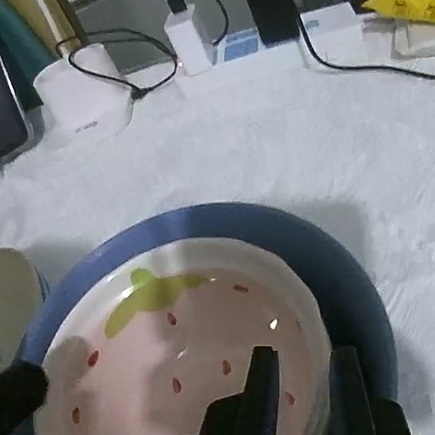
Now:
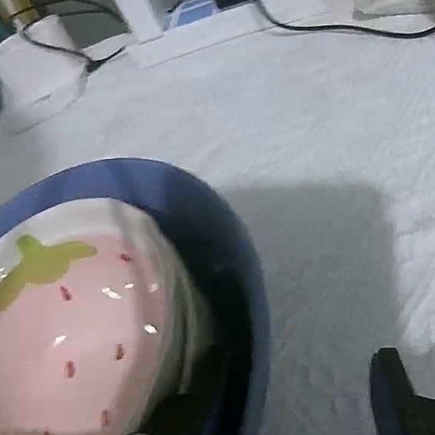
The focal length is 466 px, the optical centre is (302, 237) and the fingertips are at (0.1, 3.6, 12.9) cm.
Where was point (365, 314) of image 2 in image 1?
[427, 330]
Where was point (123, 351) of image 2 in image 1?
[229, 367]
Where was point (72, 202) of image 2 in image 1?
[186, 239]
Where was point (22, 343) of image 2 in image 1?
[131, 365]
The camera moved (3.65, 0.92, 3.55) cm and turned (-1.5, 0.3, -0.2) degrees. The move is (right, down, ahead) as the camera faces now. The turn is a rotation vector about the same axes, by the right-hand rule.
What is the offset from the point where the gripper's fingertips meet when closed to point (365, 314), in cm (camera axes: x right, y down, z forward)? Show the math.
Match in image 1: (427, 330)
Lens distortion: too large to triangulate
Depth by eye ~ 19.4 cm
Right of the camera = (x - centre x) * depth / focal length = (365 - 302) * 19.4 / 466 = 2.6 cm
Down from the camera = (y - centre y) * depth / focal length = (314 - 237) * 19.4 / 466 = 3.2 cm
From the fingertips = (right, down, depth) - fingertips = (2.6, 3.2, 19.4) - (0.1, 3.6, 12.9) = (2.5, -0.4, 6.5) cm
If I closed now, would that point be between the fingertips? no
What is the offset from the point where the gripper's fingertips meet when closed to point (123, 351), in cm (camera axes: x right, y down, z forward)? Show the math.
Match in image 1: (229, 367)
Lens distortion: too large to triangulate
Depth by eye ~ 17.0 cm
Right of the camera ~ -7.0 cm
Down from the camera ~ 4.5 cm
From the fingertips = (right, down, depth) - fingertips = (-7.0, 4.5, 17.0) - (0.1, 3.6, 12.9) = (-7.1, 0.9, 4.1) cm
If I closed now, would that point be between the fingertips? no
